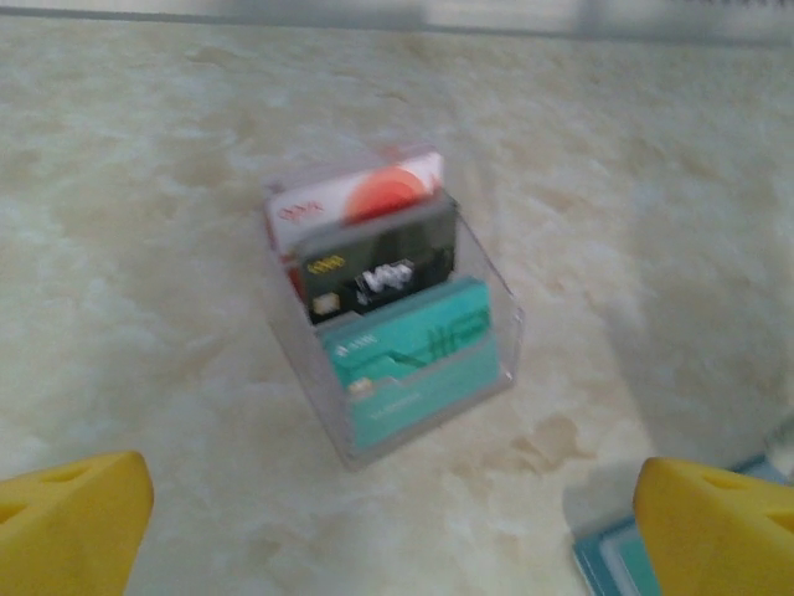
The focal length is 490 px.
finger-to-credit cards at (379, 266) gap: 0.15 metres
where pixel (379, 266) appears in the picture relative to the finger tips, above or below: above
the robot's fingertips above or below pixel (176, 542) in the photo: above
